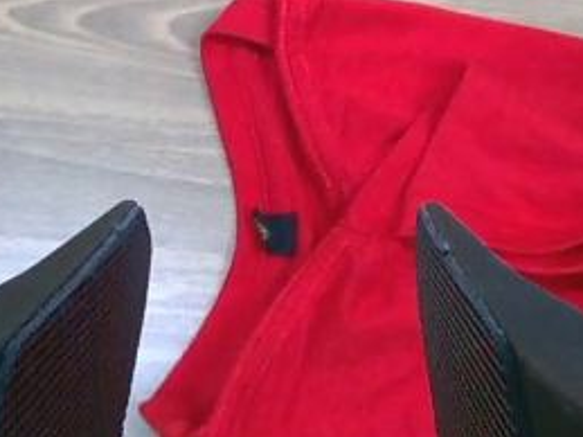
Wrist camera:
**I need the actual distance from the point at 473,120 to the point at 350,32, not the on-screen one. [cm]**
6 centimeters

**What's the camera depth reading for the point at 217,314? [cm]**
33 centimeters

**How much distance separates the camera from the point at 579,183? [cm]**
35 centimeters

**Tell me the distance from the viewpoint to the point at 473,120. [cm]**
35 centimeters

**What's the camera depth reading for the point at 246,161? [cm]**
34 centimeters

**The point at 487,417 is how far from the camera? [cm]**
9 centimeters

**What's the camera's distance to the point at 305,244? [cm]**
34 centimeters

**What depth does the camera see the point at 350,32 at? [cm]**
35 centimeters

